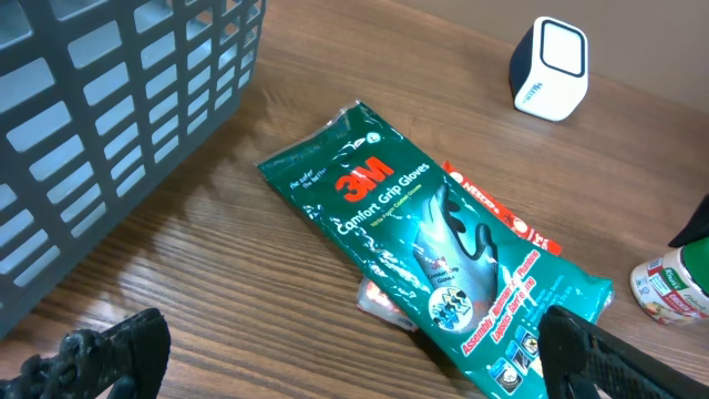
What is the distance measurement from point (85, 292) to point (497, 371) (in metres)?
0.292

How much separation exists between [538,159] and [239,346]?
419 millimetres

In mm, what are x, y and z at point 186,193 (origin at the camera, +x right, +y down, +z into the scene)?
(-146, -6, 308)

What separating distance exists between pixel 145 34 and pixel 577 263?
43.3cm

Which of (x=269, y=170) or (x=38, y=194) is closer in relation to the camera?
(x=38, y=194)

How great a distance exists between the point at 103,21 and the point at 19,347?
8.19 inches

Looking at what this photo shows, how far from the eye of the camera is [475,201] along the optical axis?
330 mm

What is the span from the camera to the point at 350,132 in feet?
1.193

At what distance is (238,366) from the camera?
24.9cm

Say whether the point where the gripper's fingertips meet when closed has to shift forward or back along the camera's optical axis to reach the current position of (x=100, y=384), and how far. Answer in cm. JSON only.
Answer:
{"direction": "back", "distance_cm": 2.7}

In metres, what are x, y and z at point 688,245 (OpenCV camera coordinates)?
(0.323, 0.044, 0.346)

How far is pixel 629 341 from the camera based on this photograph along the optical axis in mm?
350

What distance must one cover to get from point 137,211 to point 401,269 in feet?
0.710

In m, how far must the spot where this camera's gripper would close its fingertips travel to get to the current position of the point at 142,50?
0.180

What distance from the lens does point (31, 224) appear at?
0.180 meters

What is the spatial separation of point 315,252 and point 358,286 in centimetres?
4.7

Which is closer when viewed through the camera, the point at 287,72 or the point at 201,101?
the point at 201,101

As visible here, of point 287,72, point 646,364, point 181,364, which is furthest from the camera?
point 287,72

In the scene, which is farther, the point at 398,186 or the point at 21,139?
the point at 398,186

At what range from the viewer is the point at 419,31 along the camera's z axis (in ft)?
1.858

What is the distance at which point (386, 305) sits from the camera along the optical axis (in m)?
0.274

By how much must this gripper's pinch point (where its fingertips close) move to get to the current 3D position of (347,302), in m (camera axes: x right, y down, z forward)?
(-0.006, 0.050, 0.201)

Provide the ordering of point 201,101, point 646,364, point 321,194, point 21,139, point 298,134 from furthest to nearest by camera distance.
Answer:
point 298,134, point 321,194, point 201,101, point 21,139, point 646,364

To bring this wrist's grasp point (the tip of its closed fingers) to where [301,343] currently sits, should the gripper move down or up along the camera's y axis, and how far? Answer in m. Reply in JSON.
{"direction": "down", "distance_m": 0.073}

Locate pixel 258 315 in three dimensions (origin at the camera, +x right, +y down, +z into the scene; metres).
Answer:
(-0.073, 0.087, 0.271)

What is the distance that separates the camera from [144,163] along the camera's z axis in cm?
25.4

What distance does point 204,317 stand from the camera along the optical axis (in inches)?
10.23
